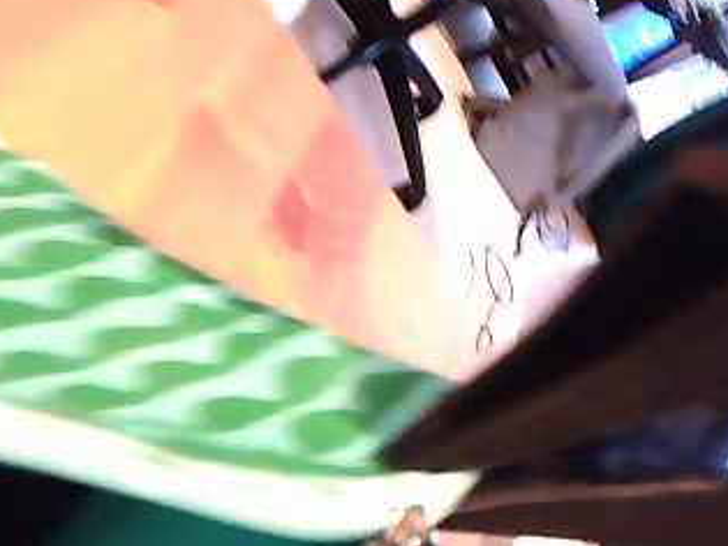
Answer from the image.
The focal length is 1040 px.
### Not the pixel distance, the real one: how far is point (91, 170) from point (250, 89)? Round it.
11 cm

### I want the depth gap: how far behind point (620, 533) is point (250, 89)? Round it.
22 cm

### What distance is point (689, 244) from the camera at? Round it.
21 cm

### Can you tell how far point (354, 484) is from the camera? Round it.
18 cm

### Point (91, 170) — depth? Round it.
31 cm

